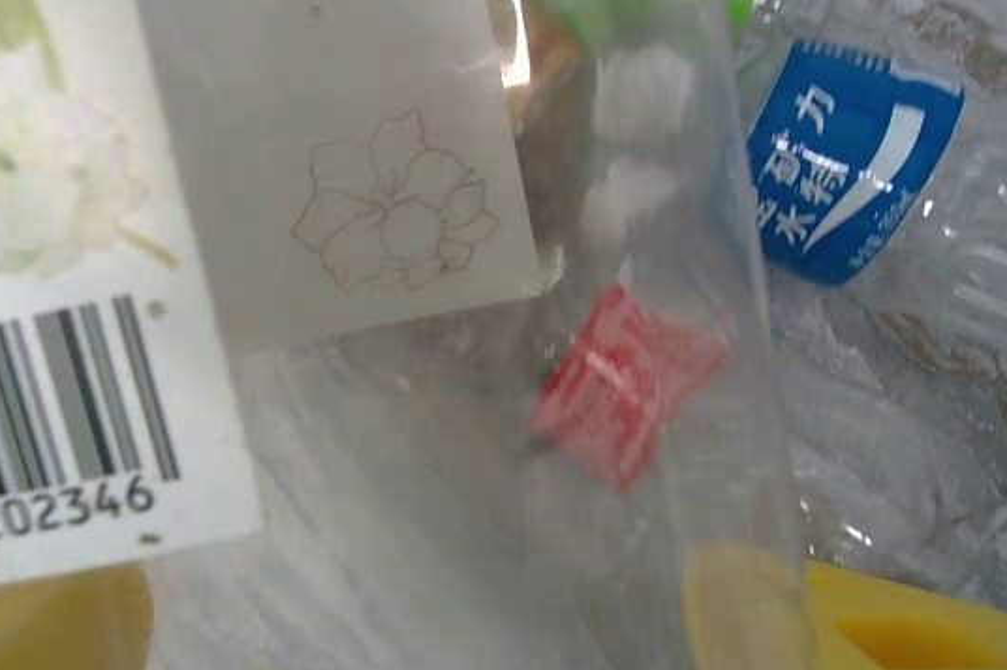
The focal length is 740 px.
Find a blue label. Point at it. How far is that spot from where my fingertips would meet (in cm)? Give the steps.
Where the fingertips would meet: at (420, 576), depth ~ 9.3 cm
Blue label: at (850, 137), depth ~ 19.5 cm
Forward = object depth - fingertip depth = 19.5 - 9.3 = 10.2 cm
Right of the fingertips ~ 11.6 cm
Down from the fingertips ~ -7.9 cm
Total distance = sqrt(forward**2 + right**2 + down**2) = sqrt(10.2**2 + 11.6**2 + (-7.9)**2) = 17.3 cm
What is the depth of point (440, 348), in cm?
23.8
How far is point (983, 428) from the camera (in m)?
0.22
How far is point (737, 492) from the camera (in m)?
0.22
